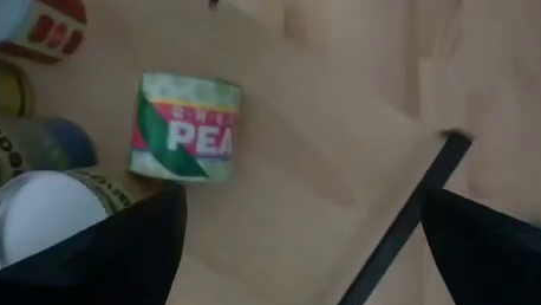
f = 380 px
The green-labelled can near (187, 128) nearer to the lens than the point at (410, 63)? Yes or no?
yes
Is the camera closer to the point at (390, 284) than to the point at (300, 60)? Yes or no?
no
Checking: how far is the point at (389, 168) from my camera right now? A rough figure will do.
26cm
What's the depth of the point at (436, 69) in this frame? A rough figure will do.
39cm
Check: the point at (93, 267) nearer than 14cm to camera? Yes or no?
yes
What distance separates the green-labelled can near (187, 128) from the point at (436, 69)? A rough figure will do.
30cm
